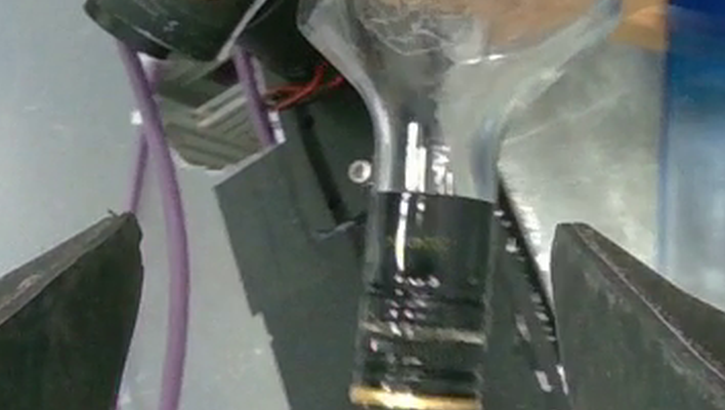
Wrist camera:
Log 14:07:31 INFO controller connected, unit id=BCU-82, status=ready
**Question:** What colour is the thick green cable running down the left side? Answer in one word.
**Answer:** Purple

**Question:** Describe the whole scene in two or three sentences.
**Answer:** A clear glass object that looks like a bottle, with a dark neck, lies between two dark gripper jaws. Behind it are dark grey parts, some cables and a pale grey surface, with a blue area at the right edge.

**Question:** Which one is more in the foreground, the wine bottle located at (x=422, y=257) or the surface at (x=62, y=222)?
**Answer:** wine bottle located at (x=422, y=257)

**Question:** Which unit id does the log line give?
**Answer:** The log line gives the unit id as BCU-82.

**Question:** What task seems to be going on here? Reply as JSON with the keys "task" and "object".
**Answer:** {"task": "grasping or positioning an object with a gripper", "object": "clear glass bottle"}

